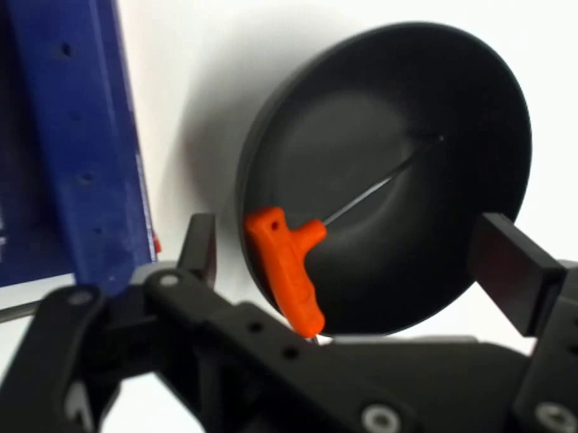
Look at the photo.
Question: From the camera, how far is point <339, 299> (meters)?
Answer: 0.277

Question: Estimate how far point <339, 299> lies from the round black bowl @ <461, 198> in the physical scene. (Unit: meters)
Answer: 0.094

Question: Which one is less deep in the scene, the round black bowl @ <461, 198> or point <552, 138>?
Answer: round black bowl @ <461, 198>

Question: Estimate the distance that separates point <330, 185> and point <475, 164>. (Unit: meters)
Answer: 0.084

Question: point <305, 348> or point <475, 164> nearer to camera
Answer: point <305, 348>

